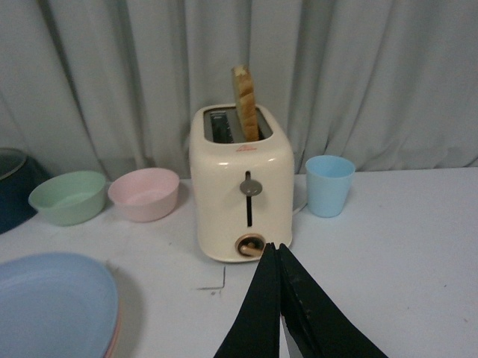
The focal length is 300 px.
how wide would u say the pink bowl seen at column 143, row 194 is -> 11.2cm.
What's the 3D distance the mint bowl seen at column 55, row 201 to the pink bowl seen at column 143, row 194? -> 15.4cm.
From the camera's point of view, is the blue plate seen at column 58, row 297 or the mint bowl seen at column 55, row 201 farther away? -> The mint bowl.
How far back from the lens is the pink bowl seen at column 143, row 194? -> 55.0cm.
